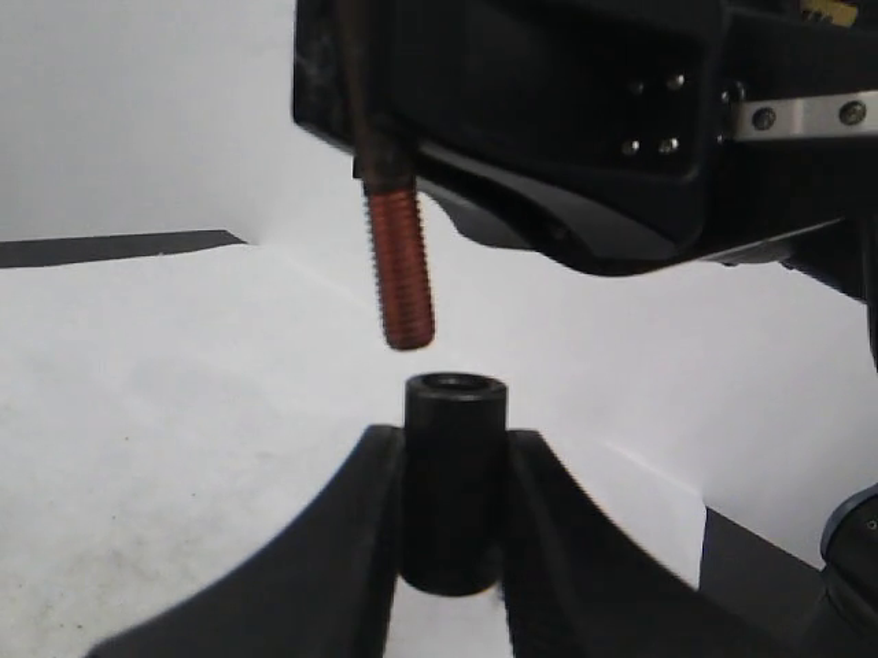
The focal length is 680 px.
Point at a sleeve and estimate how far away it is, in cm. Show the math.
Position in the image: (456, 410)
Edge pixels: (452, 595), (456, 373)
Span in the image = √((456 - 452)² + (595 - 373)²) = 222 px
True span ≈ 3.5 cm
Depth = focal length · true span / span in the image = 680 · 3.5 / 222 = 10.7 cm
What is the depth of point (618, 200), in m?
0.123
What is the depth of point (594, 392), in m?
0.732
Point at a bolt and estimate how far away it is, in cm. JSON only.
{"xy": [399, 261], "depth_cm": 11.0}
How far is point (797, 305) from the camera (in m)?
0.631
